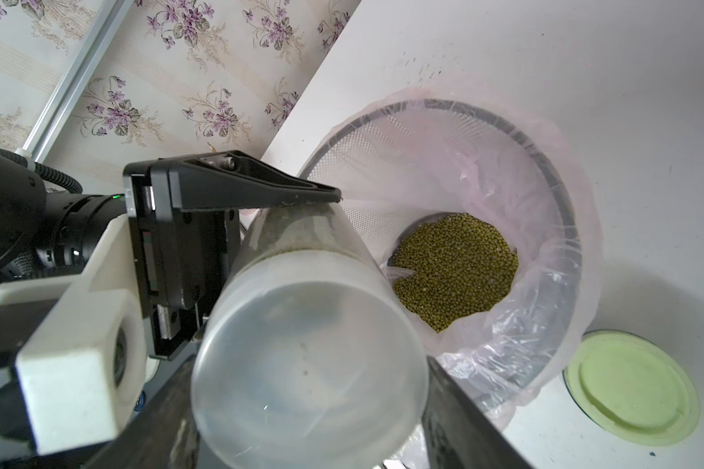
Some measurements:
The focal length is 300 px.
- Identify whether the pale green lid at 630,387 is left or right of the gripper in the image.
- right
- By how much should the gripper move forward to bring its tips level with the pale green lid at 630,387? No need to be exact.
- 11 centimetres
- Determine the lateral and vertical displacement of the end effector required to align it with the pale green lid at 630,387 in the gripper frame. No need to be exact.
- right by 28 centimetres; down by 16 centimetres
